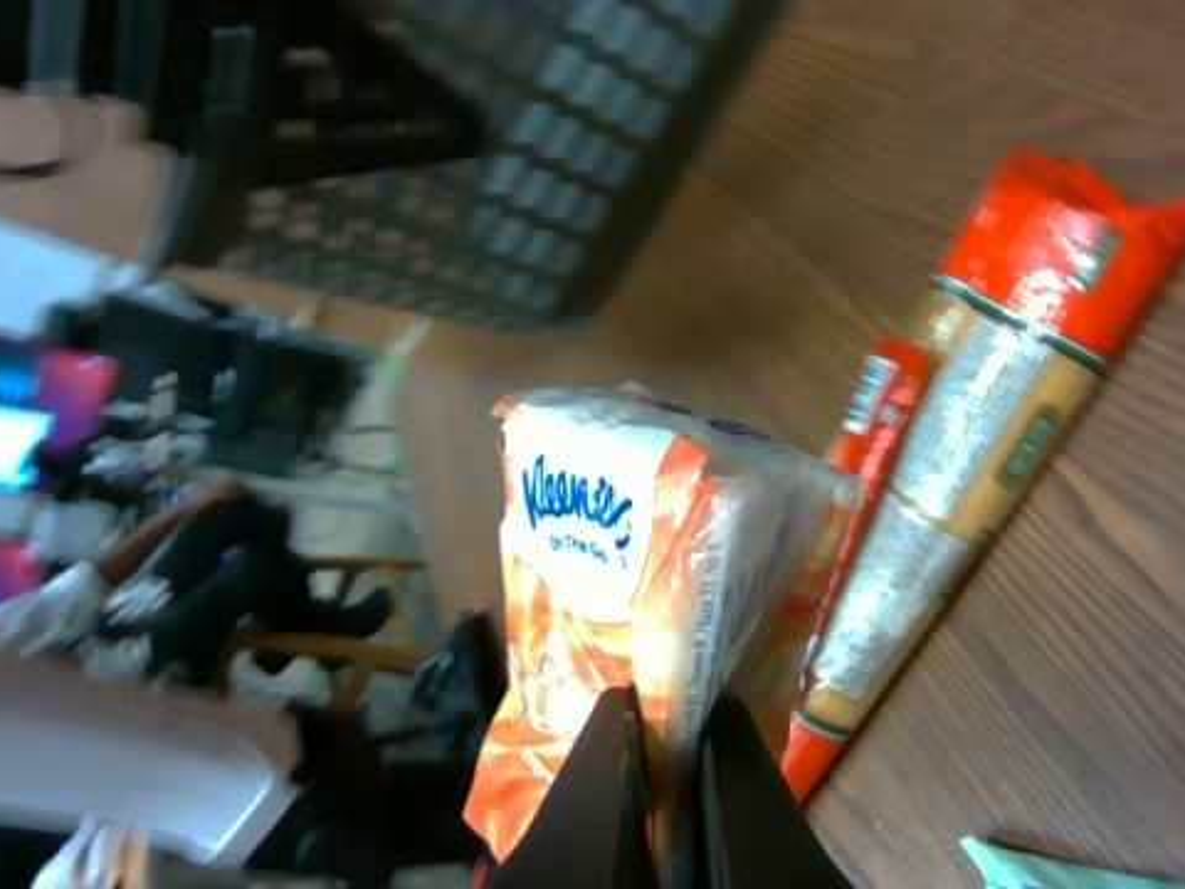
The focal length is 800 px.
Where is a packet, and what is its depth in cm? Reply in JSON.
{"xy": [672, 529], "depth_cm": 8.9}
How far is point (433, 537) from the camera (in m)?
0.725
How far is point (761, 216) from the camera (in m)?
0.483
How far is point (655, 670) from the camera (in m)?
0.088
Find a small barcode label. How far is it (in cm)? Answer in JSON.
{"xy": [880, 369], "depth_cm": 33.4}
